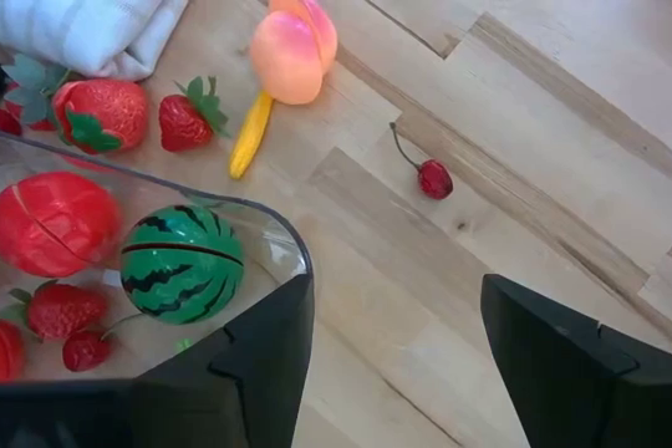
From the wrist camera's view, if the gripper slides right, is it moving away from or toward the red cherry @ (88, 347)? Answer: away from
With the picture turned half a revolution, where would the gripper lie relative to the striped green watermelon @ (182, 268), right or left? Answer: left
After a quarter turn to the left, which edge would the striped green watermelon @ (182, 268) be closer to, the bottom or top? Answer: bottom
